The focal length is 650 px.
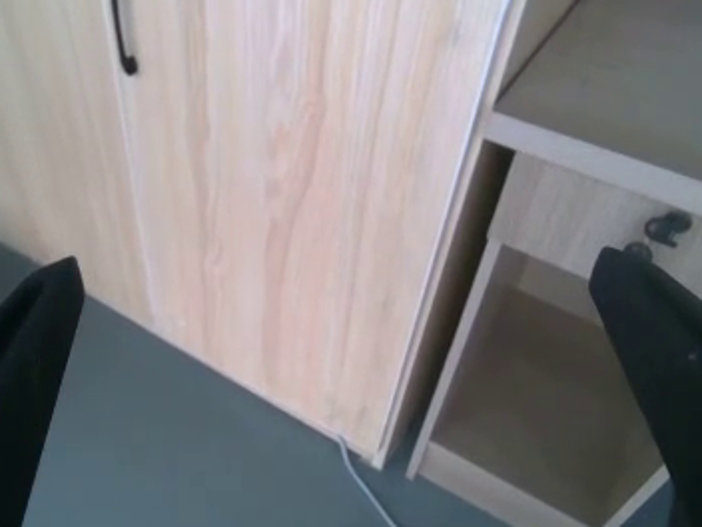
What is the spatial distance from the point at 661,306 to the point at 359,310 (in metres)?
0.66

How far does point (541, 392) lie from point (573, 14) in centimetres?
53.9

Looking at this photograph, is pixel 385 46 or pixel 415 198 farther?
pixel 415 198

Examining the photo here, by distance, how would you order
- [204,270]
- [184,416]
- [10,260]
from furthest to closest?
[10,260]
[184,416]
[204,270]

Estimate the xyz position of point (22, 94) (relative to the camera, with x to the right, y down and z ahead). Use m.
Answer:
(-0.430, -0.221, 0.827)

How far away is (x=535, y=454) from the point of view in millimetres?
938

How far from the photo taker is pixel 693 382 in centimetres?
10.4

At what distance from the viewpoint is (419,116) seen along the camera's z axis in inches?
23.15

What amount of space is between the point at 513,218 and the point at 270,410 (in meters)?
0.57

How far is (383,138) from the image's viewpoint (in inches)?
24.28

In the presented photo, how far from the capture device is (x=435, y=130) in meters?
0.59

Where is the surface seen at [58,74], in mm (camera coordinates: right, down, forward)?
(-355, -228, 772)

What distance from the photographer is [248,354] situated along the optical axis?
93.8 centimetres

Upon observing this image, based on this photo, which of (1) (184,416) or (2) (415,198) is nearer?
(2) (415,198)

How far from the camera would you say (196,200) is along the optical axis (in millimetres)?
789

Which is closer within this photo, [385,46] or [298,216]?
[385,46]

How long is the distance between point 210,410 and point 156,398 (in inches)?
3.57

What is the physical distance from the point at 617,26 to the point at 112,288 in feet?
2.52

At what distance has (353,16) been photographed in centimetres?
56.0

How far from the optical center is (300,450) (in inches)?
39.35

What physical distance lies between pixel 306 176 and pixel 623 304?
22.76 inches

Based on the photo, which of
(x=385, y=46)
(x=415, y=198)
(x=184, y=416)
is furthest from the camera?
(x=184, y=416)

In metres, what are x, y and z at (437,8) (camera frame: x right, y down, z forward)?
(0.063, -0.193, 0.528)
